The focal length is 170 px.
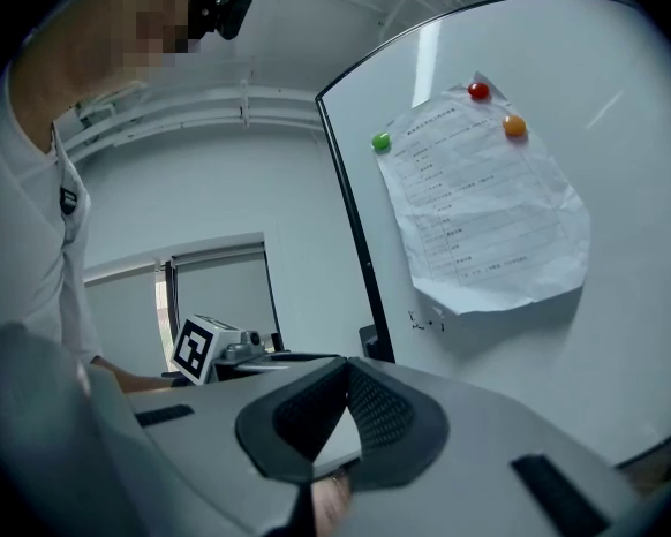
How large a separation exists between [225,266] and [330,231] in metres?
0.887

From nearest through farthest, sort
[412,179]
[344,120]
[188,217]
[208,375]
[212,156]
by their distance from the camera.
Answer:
[208,375], [412,179], [344,120], [188,217], [212,156]

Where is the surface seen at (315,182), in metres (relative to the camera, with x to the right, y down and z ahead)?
(-0.195, -0.819, 1.566)

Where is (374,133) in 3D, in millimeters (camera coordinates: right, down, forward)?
(62, -228, 247)

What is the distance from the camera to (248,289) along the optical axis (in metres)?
1.187

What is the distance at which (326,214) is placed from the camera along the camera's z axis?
5.006 feet

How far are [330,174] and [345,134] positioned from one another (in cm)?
154.4

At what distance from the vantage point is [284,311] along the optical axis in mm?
1194

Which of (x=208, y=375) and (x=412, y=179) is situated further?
(x=412, y=179)

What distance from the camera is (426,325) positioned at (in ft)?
0.659

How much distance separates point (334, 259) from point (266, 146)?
1.305 metres

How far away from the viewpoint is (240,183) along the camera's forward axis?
129.0 cm

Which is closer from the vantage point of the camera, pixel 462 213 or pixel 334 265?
pixel 462 213

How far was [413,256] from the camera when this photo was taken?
192 millimetres

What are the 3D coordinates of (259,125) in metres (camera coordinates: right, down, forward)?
(-0.765, -1.441, 1.397)

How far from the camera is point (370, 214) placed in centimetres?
25.4

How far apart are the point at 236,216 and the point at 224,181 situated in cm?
36.3

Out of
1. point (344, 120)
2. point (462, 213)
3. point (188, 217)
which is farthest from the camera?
point (188, 217)

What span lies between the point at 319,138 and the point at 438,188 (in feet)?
6.889

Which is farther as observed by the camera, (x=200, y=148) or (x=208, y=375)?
(x=200, y=148)

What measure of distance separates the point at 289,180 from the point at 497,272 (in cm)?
166.3

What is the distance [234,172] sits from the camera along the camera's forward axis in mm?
1291

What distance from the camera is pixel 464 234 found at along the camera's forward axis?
0.161 meters
